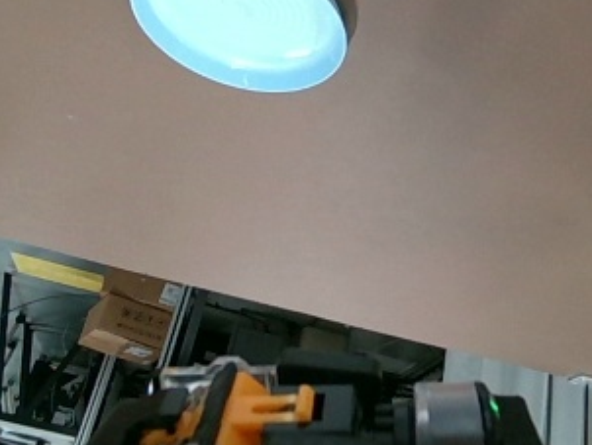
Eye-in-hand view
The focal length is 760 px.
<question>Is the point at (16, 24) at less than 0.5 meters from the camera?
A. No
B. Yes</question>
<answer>A. No</answer>
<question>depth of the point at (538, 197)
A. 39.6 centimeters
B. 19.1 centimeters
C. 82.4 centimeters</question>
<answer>C. 82.4 centimeters</answer>
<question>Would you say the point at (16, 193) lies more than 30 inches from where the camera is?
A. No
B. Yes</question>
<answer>B. Yes</answer>
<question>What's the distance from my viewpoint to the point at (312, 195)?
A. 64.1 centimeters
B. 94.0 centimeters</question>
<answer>B. 94.0 centimeters</answer>
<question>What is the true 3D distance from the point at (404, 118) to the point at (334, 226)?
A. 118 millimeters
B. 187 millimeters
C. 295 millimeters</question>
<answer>C. 295 millimeters</answer>
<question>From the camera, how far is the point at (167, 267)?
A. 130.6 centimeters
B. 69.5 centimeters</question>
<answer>A. 130.6 centimeters</answer>
